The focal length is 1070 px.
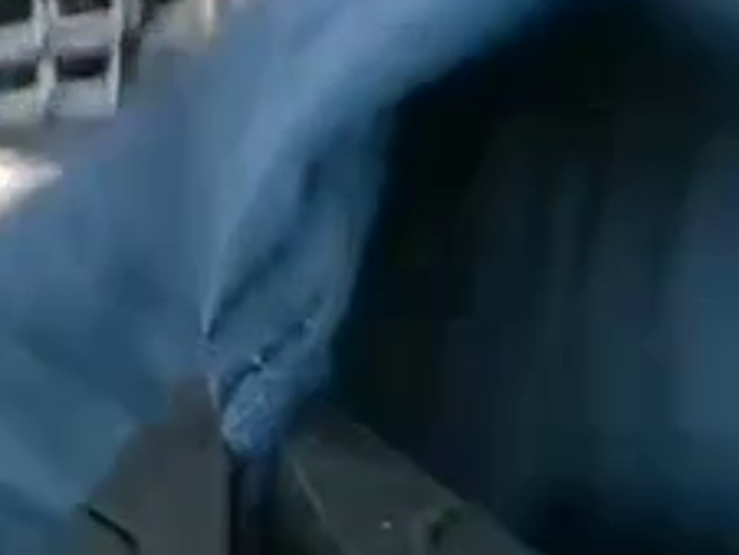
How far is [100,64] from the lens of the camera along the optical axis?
7.255ft

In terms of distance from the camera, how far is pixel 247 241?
10.2cm

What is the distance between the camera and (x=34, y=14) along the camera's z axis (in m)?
2.142

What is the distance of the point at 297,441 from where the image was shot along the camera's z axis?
0.289 feet

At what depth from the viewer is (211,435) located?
8.8 centimetres

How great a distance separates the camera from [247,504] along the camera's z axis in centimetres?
8.9

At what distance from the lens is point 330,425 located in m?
0.093

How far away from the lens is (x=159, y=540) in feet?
0.224
